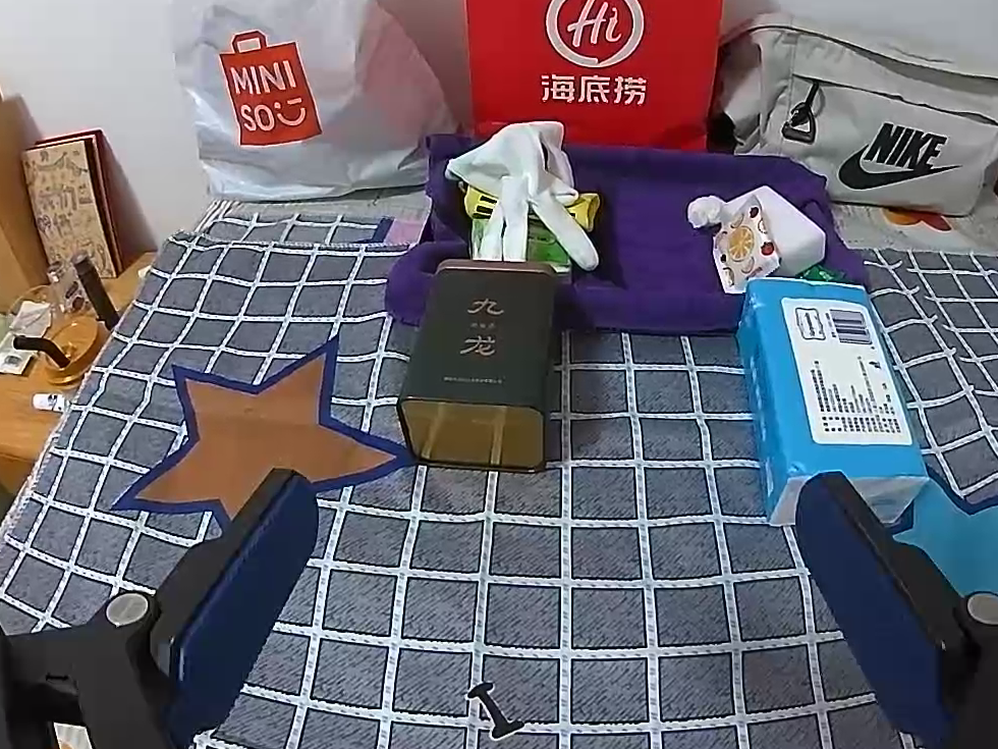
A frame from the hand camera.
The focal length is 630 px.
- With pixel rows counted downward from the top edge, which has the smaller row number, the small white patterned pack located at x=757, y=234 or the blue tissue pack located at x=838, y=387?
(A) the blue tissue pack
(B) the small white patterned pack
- B
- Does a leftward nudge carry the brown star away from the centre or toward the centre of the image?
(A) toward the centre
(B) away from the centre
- B
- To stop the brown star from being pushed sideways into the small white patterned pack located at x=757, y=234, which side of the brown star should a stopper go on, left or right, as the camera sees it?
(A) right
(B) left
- A
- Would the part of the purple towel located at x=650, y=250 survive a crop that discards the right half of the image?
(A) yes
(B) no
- B
